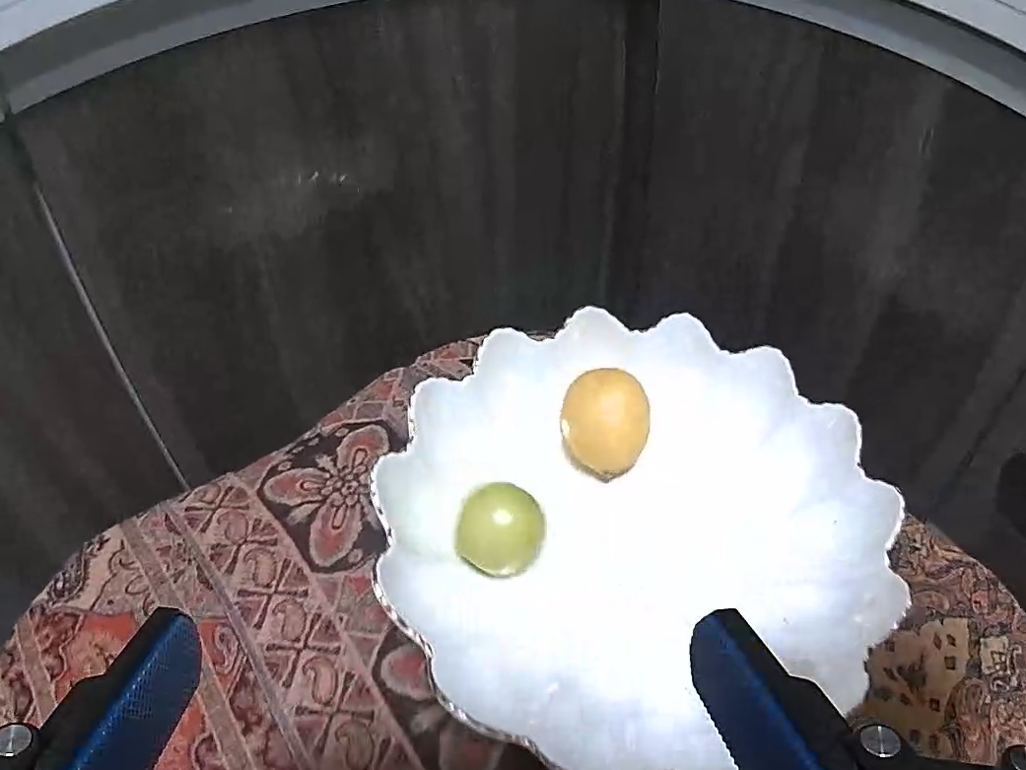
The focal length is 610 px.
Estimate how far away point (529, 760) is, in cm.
26.5
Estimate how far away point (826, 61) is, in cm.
27.4
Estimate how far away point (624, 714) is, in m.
0.263
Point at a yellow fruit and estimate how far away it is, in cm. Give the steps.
Position in the image: (604, 422)
Edge pixels: (605, 368), (605, 480)
Size in pixels = 480 - 368 = 112 px
True size ≈ 6.7 cm
Distance from the camera = focal length × true size / size in pixels = 610 × 6.7 / 112 = 36.5 cm
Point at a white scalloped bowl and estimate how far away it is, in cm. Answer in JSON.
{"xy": [796, 561], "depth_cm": 30.5}
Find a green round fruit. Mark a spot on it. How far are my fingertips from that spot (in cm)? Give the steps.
Where the fingertips would meet: at (444, 600), depth ≈ 13.1 cm
Green round fruit: at (500, 528), depth ≈ 29.7 cm
Forward = object depth - fingertip depth = 29.7 - 13.1 = 16.6 cm
Right of the fingertips ≈ 2.7 cm
Down from the fingertips ≈ 0.8 cm
Straight-line distance = √(forward² + right² + down²) = √(16.6² + 2.7² + 0.8²) = 16.8 cm
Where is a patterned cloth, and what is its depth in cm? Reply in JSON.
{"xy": [276, 758], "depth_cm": 26.9}
